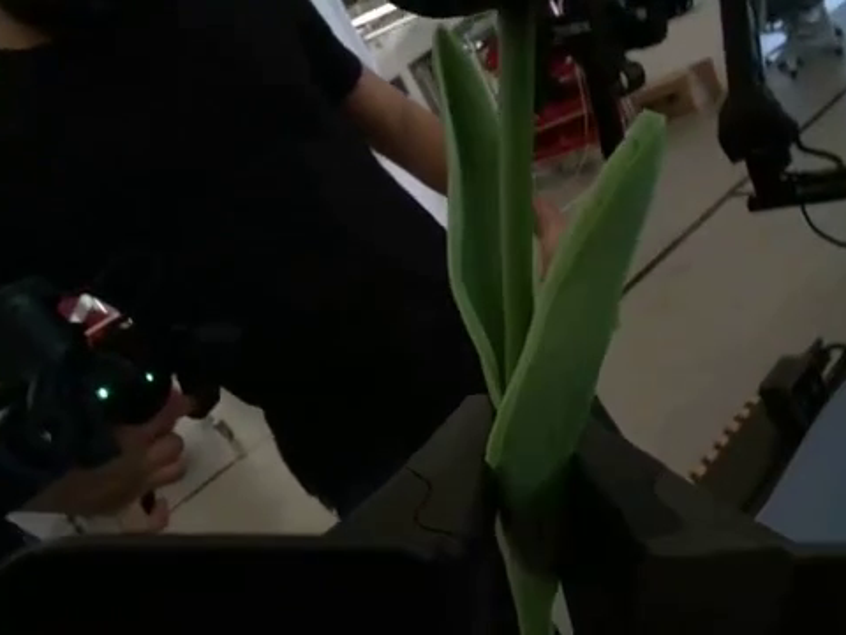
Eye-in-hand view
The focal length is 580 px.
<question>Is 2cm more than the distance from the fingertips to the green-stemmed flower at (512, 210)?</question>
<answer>No</answer>
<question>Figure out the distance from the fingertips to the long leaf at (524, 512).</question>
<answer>Roughly 29mm</answer>
